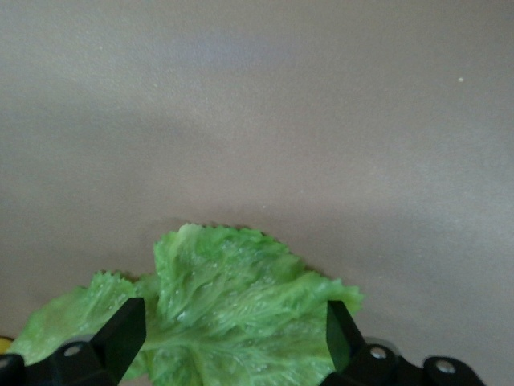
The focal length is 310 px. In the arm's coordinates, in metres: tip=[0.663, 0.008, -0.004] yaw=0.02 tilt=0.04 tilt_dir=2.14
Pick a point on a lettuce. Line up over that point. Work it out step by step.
Lettuce: at (236, 305)
Where the gripper would land: (238, 307)
Gap right in the image ≈ 0.000 m
Gap up in the image ≈ 0.008 m
Image right, in the arm's axes = (cos(yaw), sin(yaw)) = (cos(0.02), sin(0.02)) = (1.000, 0.020)
Image up, in the arm's axes = (-sin(yaw), cos(yaw)) = (-0.020, 1.000)
Move = gap right · image right + gap up · image up = 0.000 · (1.000, 0.020) + 0.008 · (-0.020, 1.000) = (0.000, 0.008) m
New position = tip + move = (0.663, 0.008) + (0.000, 0.008) = (0.663, 0.016) m
Distance to move = √(0.000² + 0.008²) = 0.008 m
Lined up before moving (within 0.02 m)? 0.008 < 0.02, so yes
